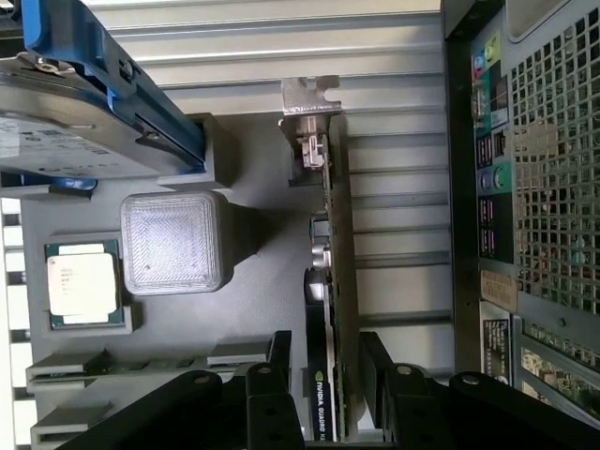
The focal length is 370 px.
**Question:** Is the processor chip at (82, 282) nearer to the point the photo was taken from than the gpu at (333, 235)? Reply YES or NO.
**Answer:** NO.

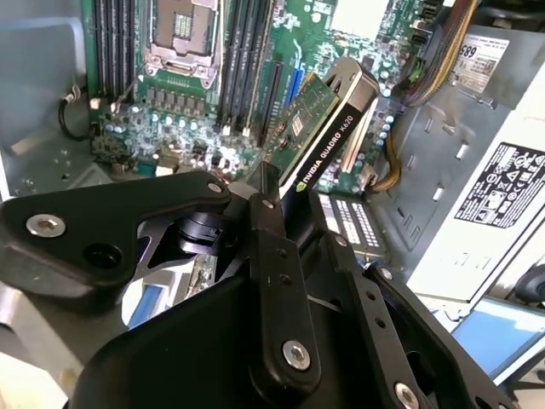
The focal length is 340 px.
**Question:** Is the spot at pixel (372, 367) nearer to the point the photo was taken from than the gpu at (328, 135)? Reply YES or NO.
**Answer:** YES.

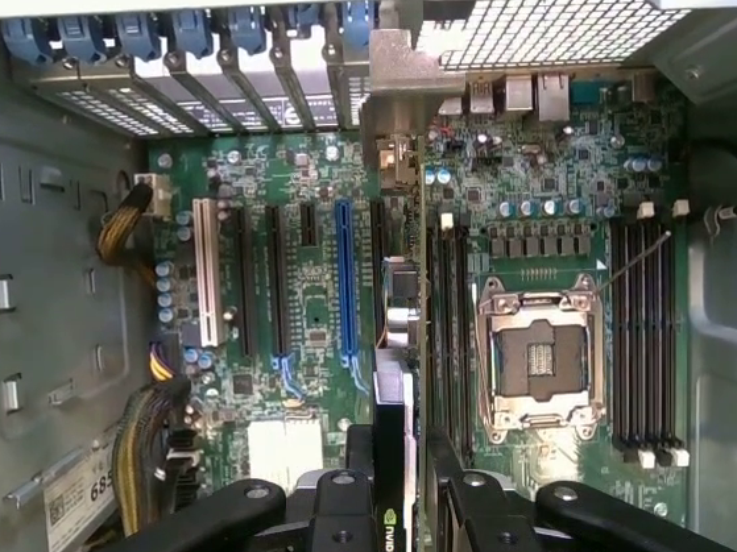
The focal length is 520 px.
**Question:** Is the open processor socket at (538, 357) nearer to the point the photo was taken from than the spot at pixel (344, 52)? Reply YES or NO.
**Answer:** NO.

